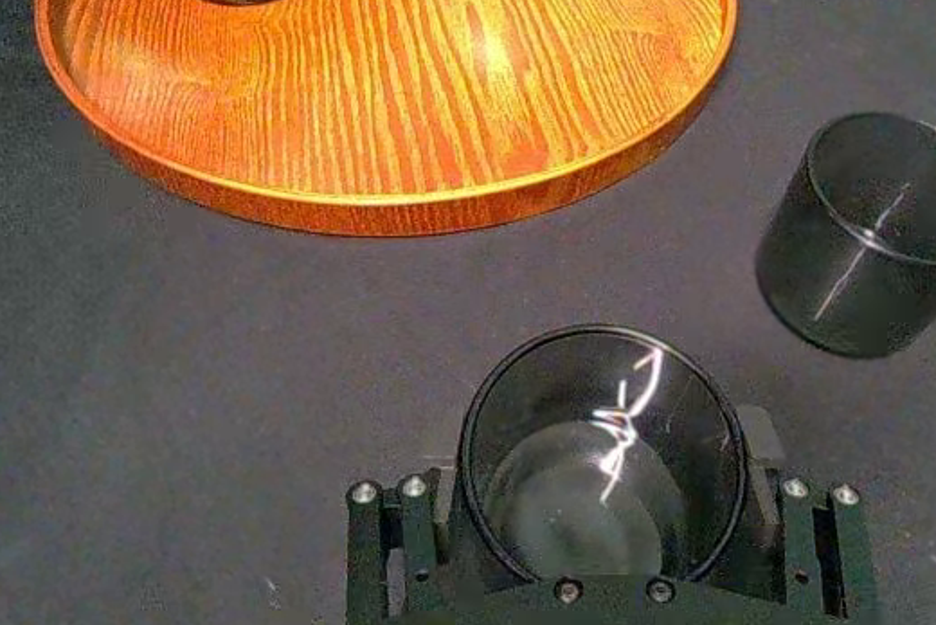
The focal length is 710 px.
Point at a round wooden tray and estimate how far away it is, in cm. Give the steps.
Position in the image: (432, 90)
Edge pixels: (43, 55), (724, 57)
Span in the image = √((724 − 43)² + (57 − 55)²) = 681 px
Real span ≈ 28.9 cm
Depth = focal length × real span ÷ span in the image = 710 × 28.9 ÷ 681 = 30.1 cm
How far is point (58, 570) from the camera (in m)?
0.188
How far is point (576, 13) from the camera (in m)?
0.358
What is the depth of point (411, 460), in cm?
21.4
